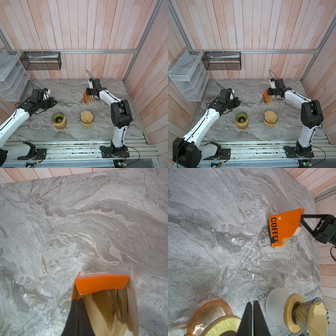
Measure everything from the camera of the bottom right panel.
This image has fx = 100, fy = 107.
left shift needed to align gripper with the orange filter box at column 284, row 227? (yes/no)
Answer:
no
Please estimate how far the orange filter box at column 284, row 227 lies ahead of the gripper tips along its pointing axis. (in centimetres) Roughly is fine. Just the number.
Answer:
29
